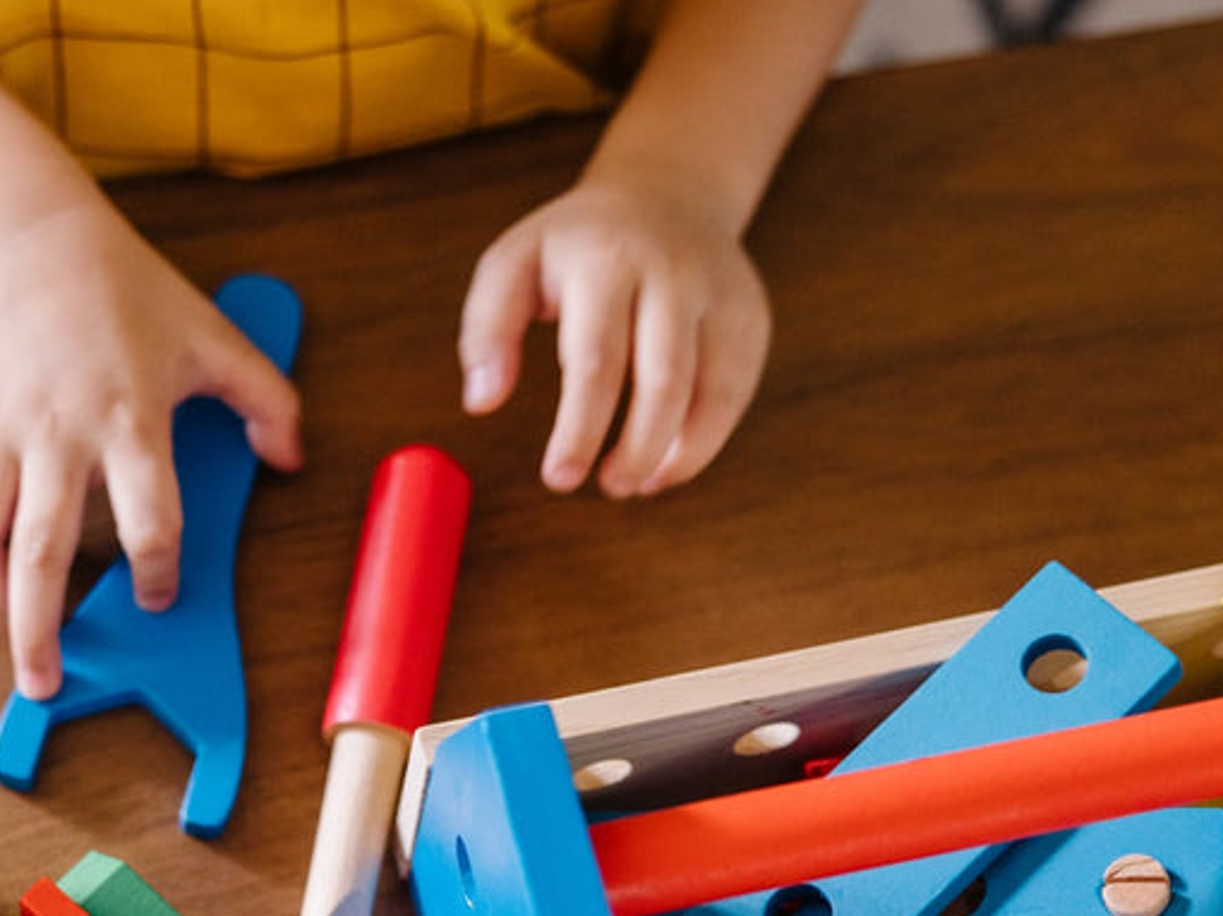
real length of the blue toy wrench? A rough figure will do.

148 mm

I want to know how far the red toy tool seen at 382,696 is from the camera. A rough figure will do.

721 mm

